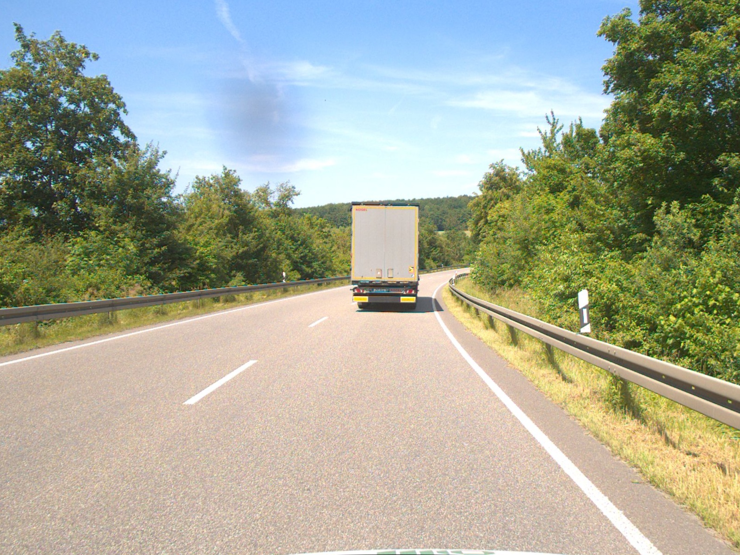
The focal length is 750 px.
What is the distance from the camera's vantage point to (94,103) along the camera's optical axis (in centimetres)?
3208

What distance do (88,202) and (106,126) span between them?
3.22m

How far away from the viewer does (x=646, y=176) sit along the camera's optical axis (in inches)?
671

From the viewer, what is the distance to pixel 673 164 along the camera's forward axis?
55.9 feet

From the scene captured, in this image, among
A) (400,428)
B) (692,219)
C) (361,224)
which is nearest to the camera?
(400,428)

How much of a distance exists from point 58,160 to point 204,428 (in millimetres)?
26915

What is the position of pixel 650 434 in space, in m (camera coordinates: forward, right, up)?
(6.92, 2.63, -1.41)

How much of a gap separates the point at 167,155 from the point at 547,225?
18.0 m

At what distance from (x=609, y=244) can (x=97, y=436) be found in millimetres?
16467

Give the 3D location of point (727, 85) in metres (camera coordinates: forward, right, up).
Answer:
(16.01, 7.81, 3.99)

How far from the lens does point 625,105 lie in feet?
69.1

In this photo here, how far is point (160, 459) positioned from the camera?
619 cm

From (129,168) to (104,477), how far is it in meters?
31.7

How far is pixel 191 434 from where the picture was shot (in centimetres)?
713

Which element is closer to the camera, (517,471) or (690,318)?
(517,471)

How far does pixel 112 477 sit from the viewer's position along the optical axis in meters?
5.64

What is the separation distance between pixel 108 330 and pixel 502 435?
13198 mm

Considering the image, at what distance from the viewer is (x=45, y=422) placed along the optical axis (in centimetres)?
758

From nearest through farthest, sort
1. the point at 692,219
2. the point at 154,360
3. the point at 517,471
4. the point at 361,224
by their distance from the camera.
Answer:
the point at 517,471 → the point at 154,360 → the point at 692,219 → the point at 361,224

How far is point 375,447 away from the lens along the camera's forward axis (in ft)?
21.6

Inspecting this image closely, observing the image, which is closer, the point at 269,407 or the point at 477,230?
the point at 269,407

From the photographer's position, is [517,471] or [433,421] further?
[433,421]

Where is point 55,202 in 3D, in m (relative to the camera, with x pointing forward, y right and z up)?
(32.68, -13.56, 3.09)
